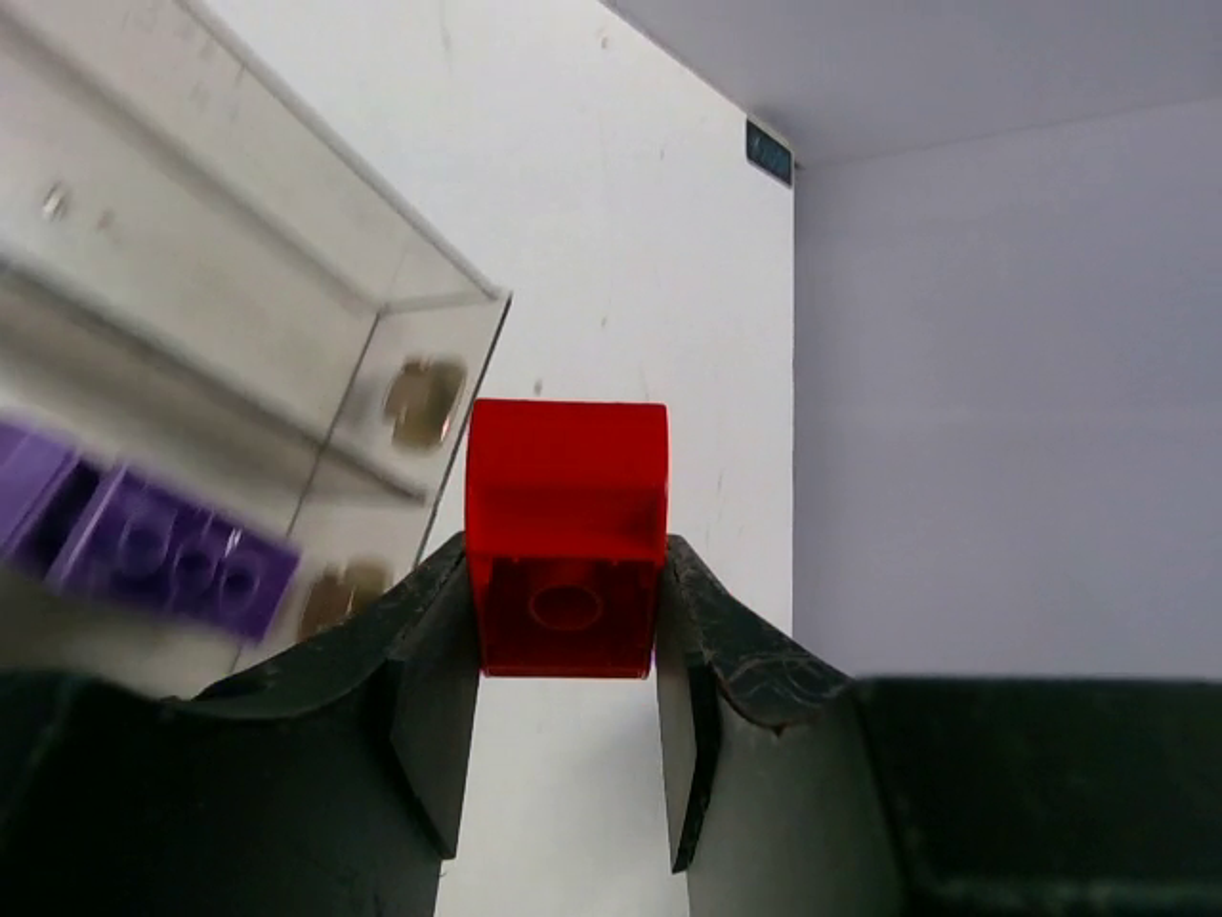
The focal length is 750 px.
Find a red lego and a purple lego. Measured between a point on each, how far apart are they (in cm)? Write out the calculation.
Red lego: pixel (566, 476), depth ≈ 12.1 cm
Purple lego: pixel (149, 549), depth ≈ 18.6 cm
Gap across the image ≈ 10.9 cm
Depth gap = 18.6 - 12.1 = 6.5 cm
Total distance = sqrt(gap across the image^2 + depth gap^2) = sqrt(10.9^2 + 6.5^2) = 12.7 cm
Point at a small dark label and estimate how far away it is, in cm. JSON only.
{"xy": [770, 153], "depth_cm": 63.8}
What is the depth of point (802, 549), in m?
0.773
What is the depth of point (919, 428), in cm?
70.5
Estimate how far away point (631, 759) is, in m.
0.483
